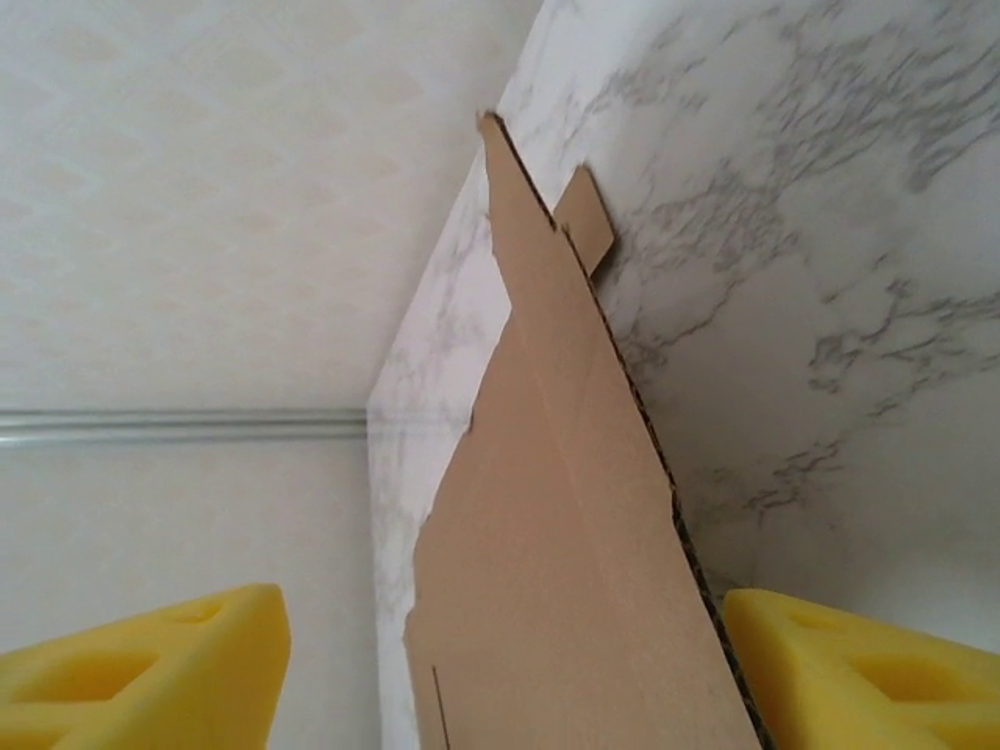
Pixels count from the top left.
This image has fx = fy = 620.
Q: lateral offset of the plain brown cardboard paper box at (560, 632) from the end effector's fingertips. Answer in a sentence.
Measured left/right from the fingertips, the plain brown cardboard paper box at (560, 632) sits 2.2 cm to the right.

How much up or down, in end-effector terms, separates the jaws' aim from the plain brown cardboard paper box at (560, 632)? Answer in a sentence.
Measured in the wrist cam image, the plain brown cardboard paper box at (560, 632)'s vertical distance from the end effector's aim line is 11.8 cm down.

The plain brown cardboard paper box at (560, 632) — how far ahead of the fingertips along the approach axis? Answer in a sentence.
The forward distance from the fingertips along the tool axis to the plain brown cardboard paper box at (560, 632) is 10.8 cm.

